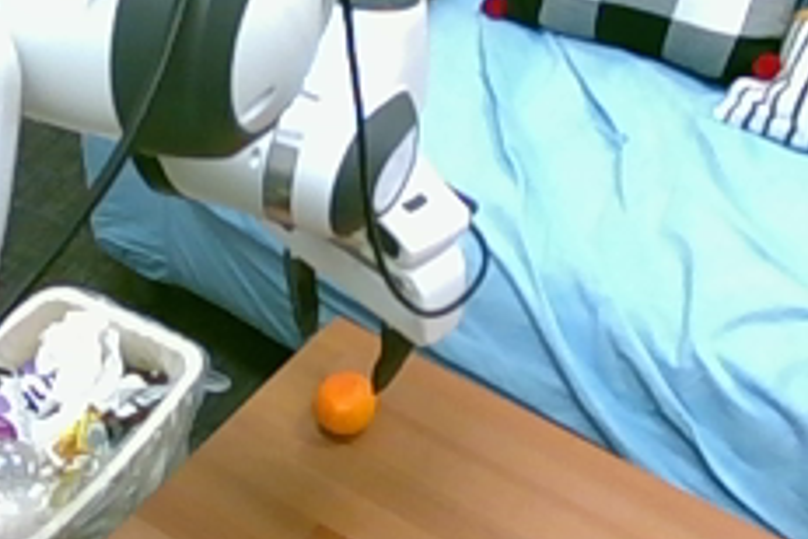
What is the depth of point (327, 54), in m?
0.873
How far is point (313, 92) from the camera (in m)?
0.864
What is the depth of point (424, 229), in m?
0.965
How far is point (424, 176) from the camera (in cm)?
98.9
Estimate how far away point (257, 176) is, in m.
0.872
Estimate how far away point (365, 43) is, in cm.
87.2
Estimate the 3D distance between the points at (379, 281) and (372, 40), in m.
0.206
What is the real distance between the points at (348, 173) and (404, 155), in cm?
5.9
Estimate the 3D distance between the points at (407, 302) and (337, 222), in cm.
15.4
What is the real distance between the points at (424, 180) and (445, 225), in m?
0.040
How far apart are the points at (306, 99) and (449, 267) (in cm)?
19.0
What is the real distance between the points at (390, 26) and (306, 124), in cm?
8.8
